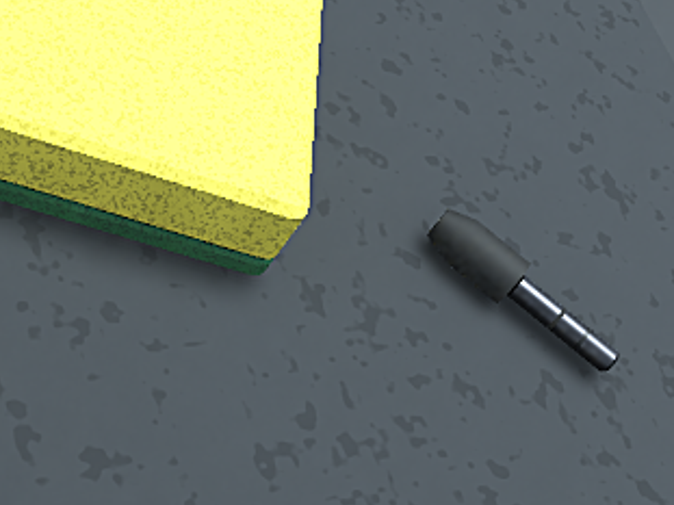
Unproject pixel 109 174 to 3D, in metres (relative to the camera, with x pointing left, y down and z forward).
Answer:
(0.046, -0.016, 0.255)

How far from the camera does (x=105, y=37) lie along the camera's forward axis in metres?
0.267

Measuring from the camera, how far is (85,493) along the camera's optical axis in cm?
23.6

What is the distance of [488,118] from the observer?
347 millimetres

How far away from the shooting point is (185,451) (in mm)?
251

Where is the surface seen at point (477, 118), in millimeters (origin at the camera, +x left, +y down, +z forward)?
(-37, -36, 345)

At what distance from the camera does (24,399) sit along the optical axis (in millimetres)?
241

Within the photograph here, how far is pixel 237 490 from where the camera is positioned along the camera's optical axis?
0.251 metres

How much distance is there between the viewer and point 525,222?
0.331 m

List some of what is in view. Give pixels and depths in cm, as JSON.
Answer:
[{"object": "sponge", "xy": [57, 70], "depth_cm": 25.7}, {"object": "plug", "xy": [508, 280], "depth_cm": 30.2}]

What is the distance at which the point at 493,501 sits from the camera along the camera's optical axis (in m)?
0.278
